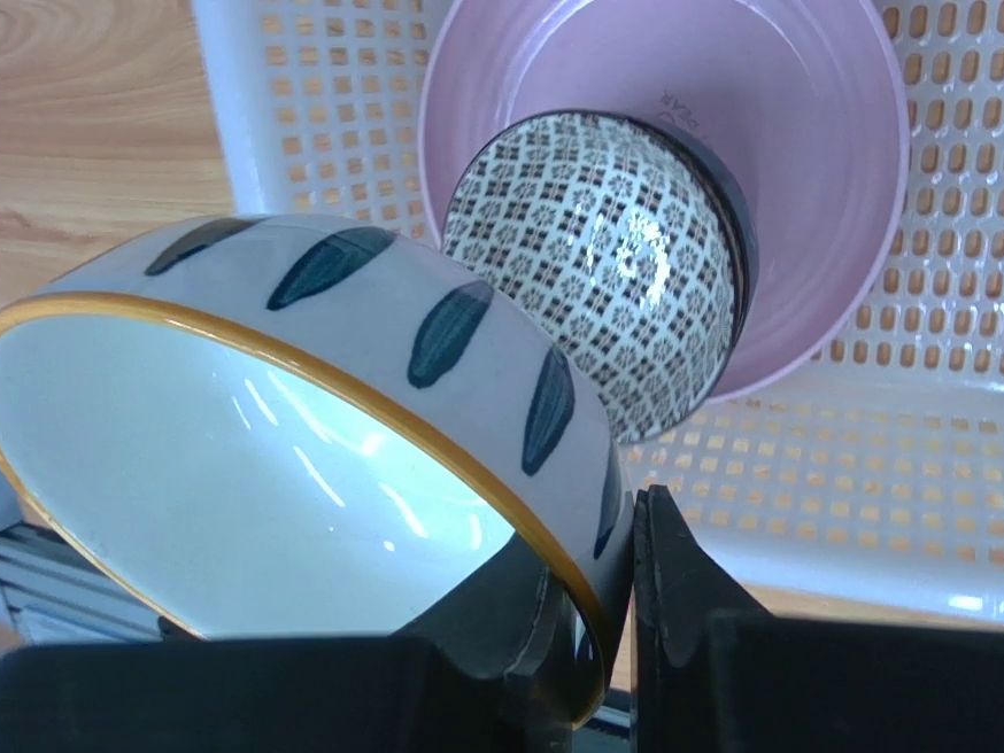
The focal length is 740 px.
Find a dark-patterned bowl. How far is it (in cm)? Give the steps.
Location: (594, 222)
Edge pixels: (509, 127), (726, 363)
Apparent size = √((726 − 509)² + (363 − 127)²) = 321 px
Actual size ≈ 10.5 cm
Depth = focal length × actual size ÷ apparent size = 740 × 10.5 ÷ 321 = 24.2 cm
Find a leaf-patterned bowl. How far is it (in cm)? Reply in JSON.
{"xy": [283, 417], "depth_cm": 16.2}
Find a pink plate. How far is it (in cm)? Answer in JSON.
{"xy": [769, 72], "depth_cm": 28.7}
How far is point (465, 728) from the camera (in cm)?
4.0
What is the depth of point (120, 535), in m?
0.152
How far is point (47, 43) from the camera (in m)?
0.416
